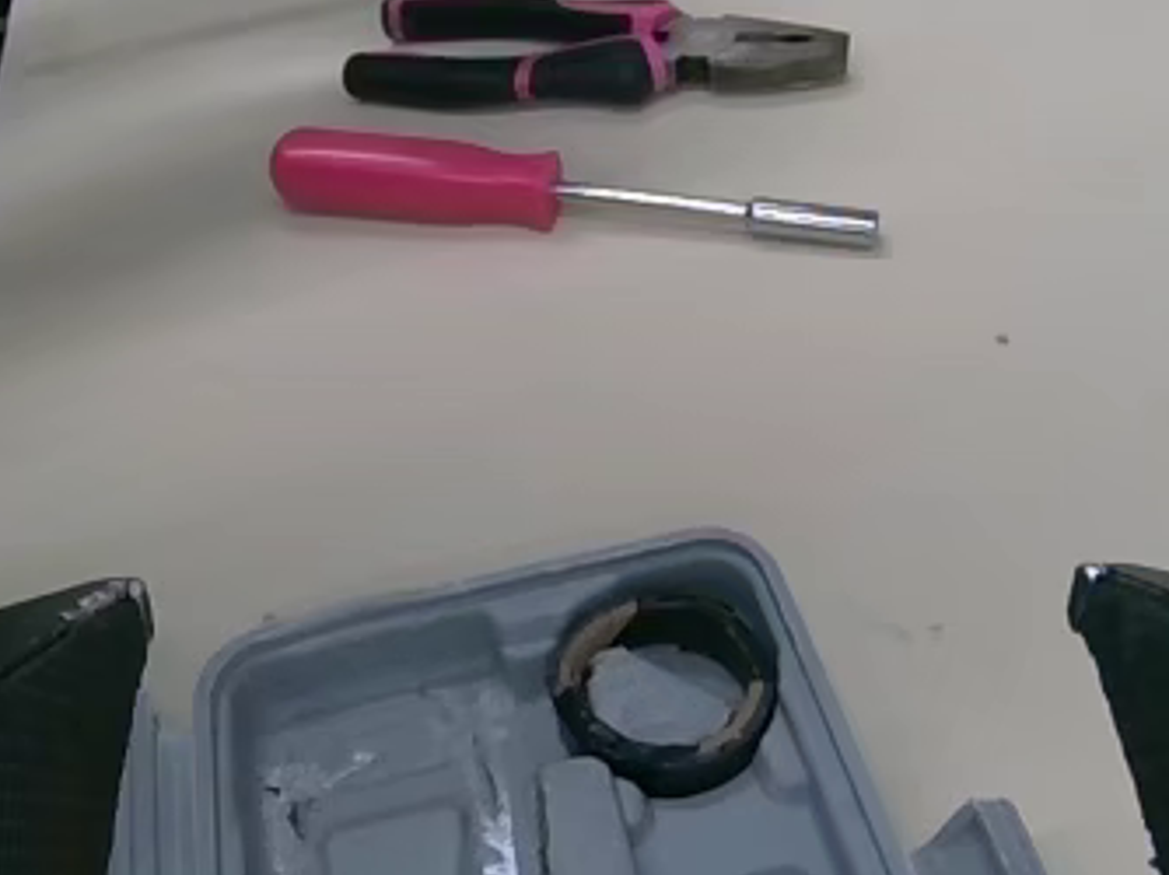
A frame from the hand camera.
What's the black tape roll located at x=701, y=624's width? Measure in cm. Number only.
4.3
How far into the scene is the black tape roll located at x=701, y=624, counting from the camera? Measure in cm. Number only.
27.6
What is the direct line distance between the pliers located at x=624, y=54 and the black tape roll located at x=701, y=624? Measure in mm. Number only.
213
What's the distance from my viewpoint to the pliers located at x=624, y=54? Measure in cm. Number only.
41.9
